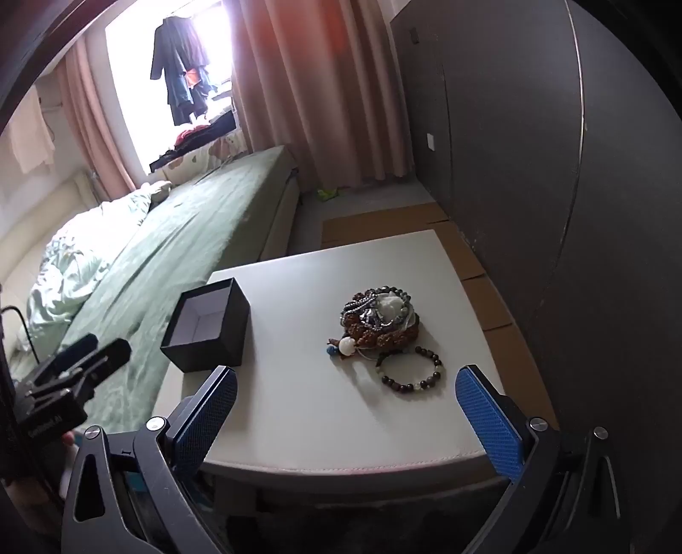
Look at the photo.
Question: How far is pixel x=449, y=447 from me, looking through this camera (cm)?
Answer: 19.0 centimeters.

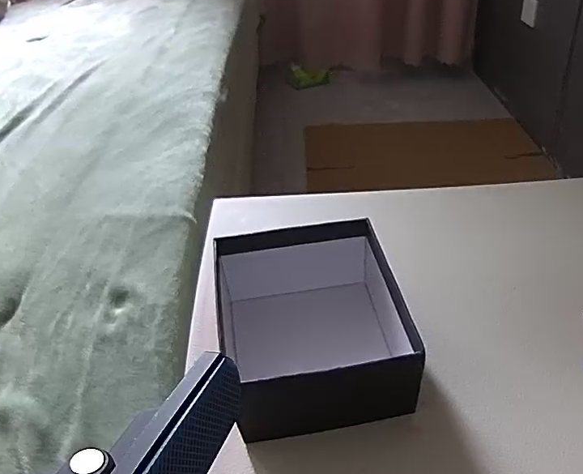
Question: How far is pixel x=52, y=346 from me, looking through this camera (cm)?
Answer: 33.4 centimeters.

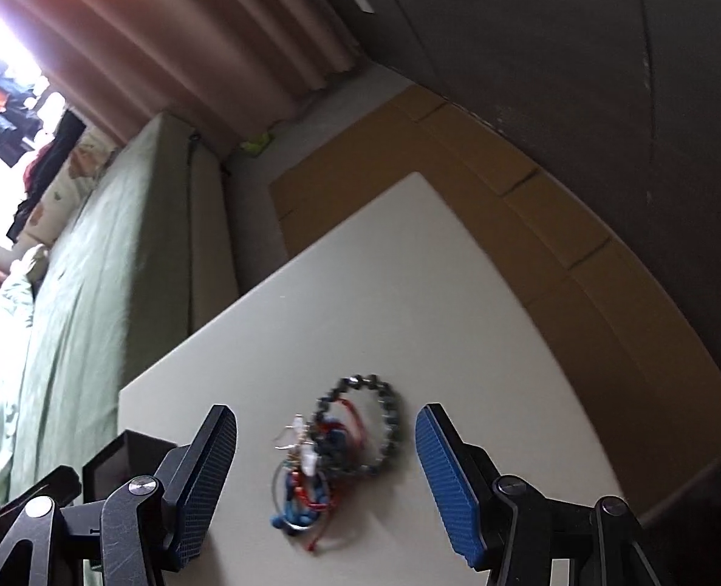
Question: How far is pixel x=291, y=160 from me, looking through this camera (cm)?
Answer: 134.6 centimeters.

